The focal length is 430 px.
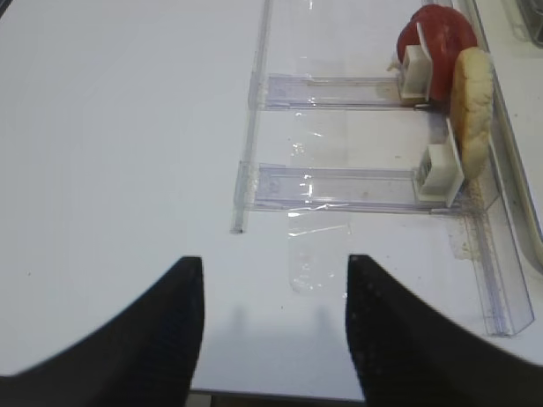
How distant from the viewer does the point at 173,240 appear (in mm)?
309

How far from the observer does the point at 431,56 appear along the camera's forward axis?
1.047 feet

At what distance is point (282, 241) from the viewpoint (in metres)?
0.303

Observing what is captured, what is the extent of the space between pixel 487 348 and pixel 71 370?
2.59 inches

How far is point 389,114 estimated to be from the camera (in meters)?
0.359

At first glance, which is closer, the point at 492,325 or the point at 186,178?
the point at 492,325

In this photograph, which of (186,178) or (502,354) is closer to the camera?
(502,354)

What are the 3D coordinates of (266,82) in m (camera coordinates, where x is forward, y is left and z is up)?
(0.387, 0.004, 0.110)

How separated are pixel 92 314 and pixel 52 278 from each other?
0.136 ft

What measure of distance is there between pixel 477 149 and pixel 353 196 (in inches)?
3.52

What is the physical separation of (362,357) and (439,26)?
0.966 ft

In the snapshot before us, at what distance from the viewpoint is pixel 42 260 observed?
0.307m

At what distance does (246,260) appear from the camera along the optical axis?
298 mm

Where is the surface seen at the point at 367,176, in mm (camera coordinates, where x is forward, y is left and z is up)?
(328, -73, 21)

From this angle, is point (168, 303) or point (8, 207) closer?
point (168, 303)

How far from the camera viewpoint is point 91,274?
0.299 m

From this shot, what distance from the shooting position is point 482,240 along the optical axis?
0.968 feet

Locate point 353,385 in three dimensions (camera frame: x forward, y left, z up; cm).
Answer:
(25.4, -4.7, -10.4)

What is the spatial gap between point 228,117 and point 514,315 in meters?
0.253

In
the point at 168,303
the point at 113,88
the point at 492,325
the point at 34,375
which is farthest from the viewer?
the point at 113,88

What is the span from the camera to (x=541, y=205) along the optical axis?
0.305 m

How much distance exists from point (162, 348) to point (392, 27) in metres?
0.415

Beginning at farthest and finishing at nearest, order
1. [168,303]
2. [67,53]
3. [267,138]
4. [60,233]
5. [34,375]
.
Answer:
[67,53], [267,138], [60,233], [168,303], [34,375]
